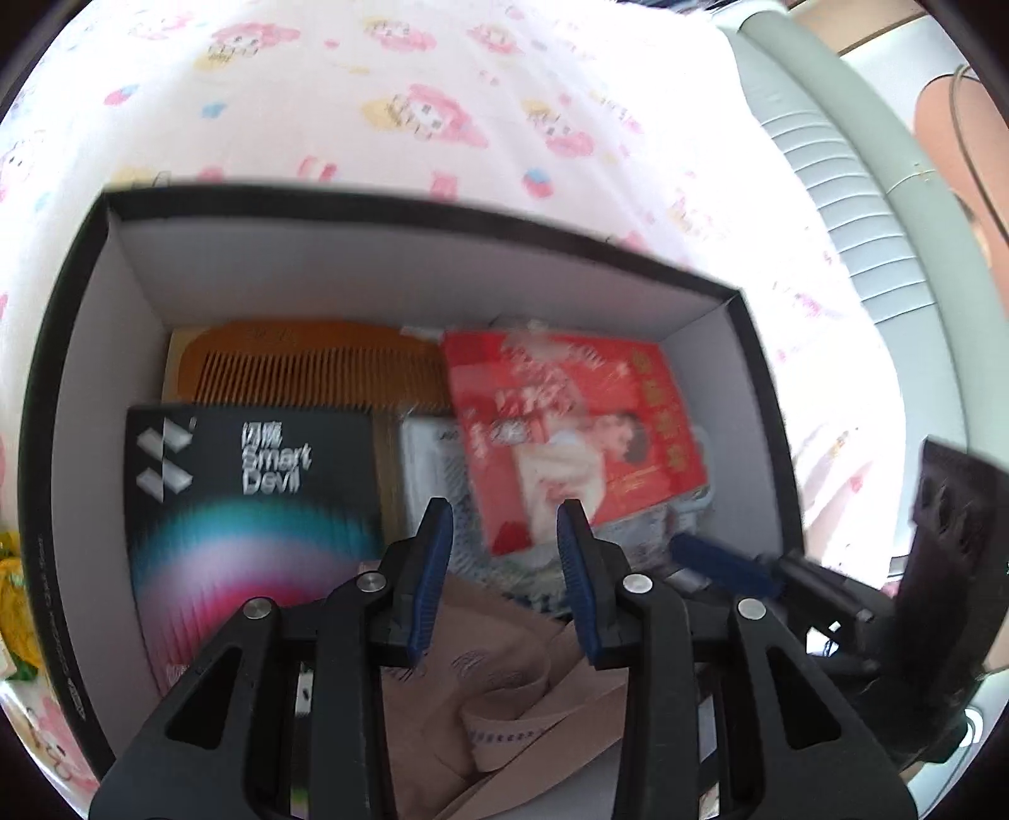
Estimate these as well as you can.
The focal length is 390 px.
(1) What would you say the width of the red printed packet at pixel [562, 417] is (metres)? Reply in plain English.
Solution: The real-world width of the red printed packet at pixel [562, 417] is close to 0.10 metres.
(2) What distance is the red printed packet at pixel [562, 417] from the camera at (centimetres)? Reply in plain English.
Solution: From where the picture was taken, the red printed packet at pixel [562, 417] is about 18 centimetres away.
